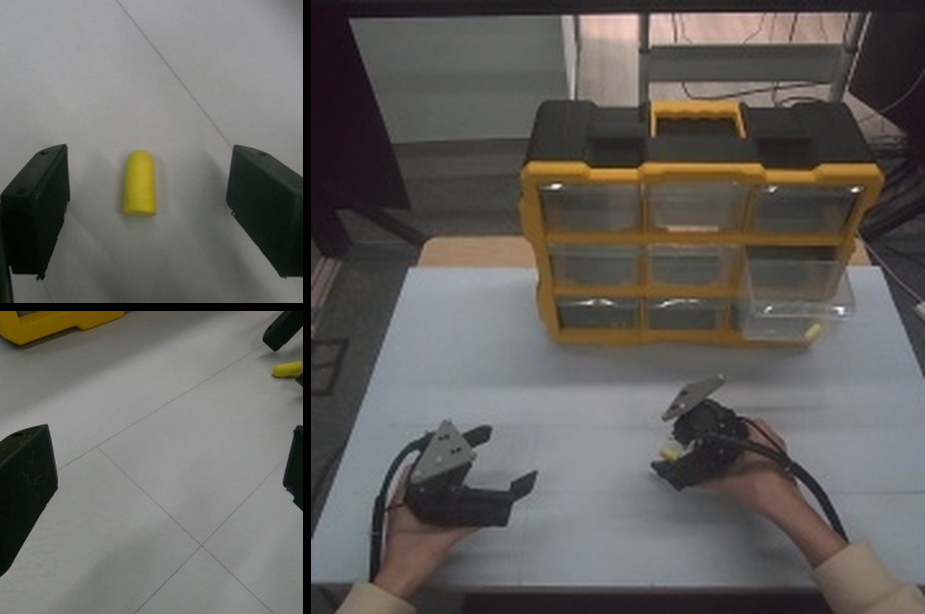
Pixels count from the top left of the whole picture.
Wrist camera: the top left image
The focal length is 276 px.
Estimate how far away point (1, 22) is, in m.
0.133
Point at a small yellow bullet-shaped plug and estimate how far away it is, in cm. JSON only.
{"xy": [141, 183], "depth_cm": 10.1}
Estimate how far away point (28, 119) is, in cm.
12.0
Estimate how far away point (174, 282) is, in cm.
10.3
